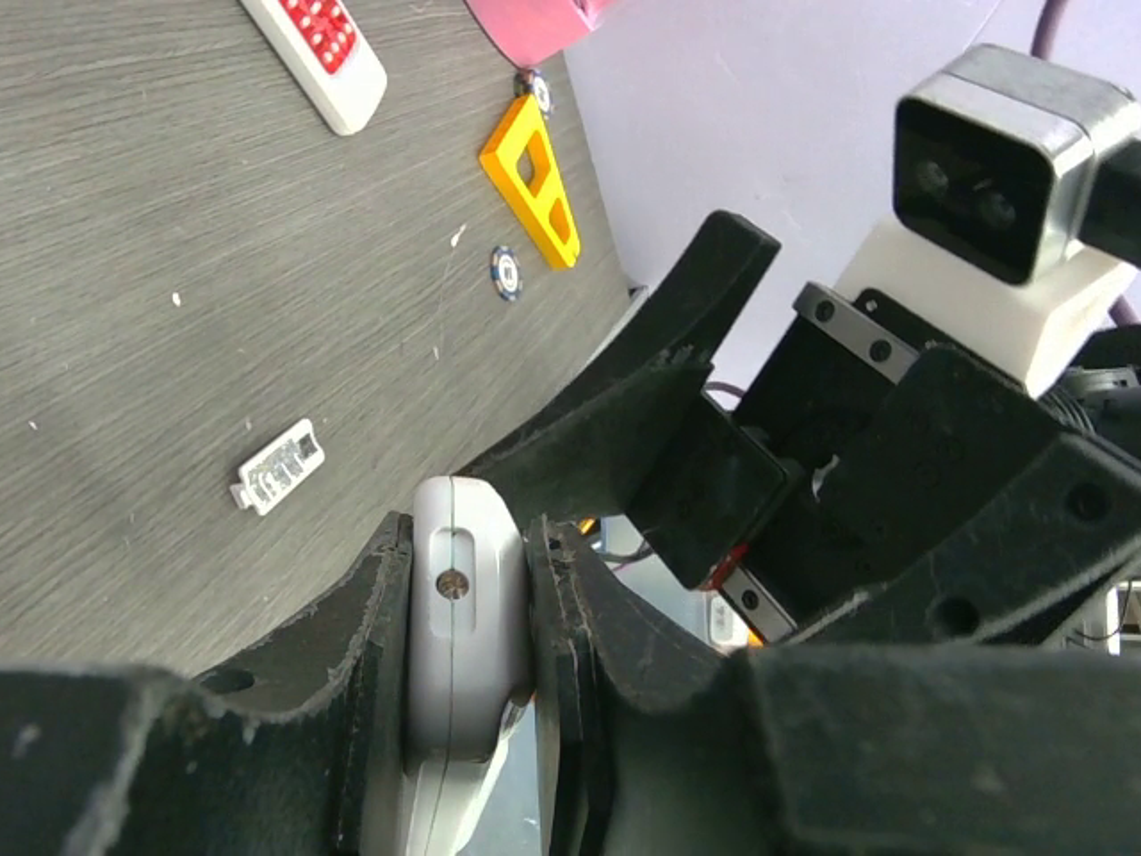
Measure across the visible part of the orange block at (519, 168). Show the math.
Real size: about 11.7 cm
Opposite edges: (504, 117), (549, 263)
Size in pixels = sqrt((549 - 504)^2 + (263 - 117)^2) = 153 px
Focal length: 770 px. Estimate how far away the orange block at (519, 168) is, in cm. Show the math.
Depth = focal length * real size / size in pixels = 770 * 11.7 / 153 = 58.9 cm
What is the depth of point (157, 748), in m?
0.034
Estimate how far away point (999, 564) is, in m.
0.151
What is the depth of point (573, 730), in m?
0.080
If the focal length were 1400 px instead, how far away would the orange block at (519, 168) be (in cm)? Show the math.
Depth = focal length * real size / size in pixels = 1400 * 11.7 / 153 = 107.1 cm
